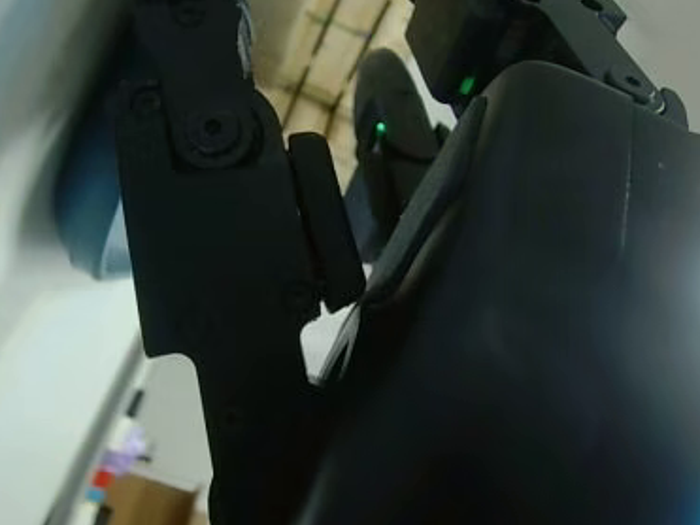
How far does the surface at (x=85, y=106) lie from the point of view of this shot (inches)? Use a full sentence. Measured from the camera, the surface at (x=85, y=106) is 4.7 inches away.
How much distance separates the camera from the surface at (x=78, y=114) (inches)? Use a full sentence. Seen from the camera, the surface at (x=78, y=114) lies at a depth of 4.6 inches.
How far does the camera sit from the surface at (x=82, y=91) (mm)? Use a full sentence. The surface at (x=82, y=91) sits 113 millimetres from the camera.
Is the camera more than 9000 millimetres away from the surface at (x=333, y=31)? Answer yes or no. No.
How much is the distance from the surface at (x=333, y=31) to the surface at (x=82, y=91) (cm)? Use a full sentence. From the surface at (x=333, y=31) to the surface at (x=82, y=91) it is 400.9 centimetres.
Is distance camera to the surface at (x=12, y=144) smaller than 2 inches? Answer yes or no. No.
